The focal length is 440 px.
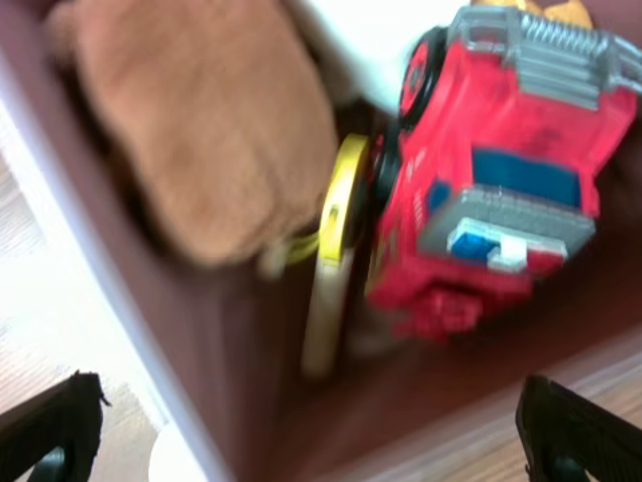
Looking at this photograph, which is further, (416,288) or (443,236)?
(416,288)

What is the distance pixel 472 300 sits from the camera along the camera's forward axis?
144 millimetres

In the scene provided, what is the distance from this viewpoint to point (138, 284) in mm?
134

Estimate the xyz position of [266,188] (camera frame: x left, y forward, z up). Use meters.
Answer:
(0.017, 0.136, 0.016)

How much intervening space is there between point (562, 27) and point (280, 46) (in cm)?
7.9

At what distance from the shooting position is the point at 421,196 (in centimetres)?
12.9

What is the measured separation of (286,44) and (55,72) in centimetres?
7.7

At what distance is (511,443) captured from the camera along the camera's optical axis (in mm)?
206

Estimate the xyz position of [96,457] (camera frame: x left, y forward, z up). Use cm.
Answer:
(11.2, 21.3, -10.8)

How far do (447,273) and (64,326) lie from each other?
0.602ft

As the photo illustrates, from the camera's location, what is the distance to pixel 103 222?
0.427 feet

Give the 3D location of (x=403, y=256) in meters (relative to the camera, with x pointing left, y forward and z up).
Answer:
(-0.026, 0.138, -0.005)

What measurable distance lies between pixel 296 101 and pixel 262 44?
1.9 centimetres

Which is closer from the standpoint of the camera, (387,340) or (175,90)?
(175,90)

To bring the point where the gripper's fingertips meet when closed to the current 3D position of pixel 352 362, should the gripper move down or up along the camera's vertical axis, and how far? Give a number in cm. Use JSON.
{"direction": "down", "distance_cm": 2.2}

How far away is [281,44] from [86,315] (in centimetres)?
16.0

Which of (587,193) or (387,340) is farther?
(387,340)

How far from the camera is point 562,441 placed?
8.0 centimetres

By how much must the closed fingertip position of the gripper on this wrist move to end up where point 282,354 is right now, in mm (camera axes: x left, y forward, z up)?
(15, 108, -19)

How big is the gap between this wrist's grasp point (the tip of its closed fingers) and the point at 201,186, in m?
0.071

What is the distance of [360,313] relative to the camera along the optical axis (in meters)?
0.202

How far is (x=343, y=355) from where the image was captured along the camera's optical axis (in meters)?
0.203

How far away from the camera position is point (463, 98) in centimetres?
11.3

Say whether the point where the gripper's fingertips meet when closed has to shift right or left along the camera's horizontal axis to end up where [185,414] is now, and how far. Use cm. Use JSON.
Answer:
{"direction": "left", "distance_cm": 3.7}

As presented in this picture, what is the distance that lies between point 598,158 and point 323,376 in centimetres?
14.0

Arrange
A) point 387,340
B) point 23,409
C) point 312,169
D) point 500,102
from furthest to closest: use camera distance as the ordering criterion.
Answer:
point 387,340
point 312,169
point 500,102
point 23,409

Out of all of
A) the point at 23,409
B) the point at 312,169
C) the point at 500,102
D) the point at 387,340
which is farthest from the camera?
the point at 387,340
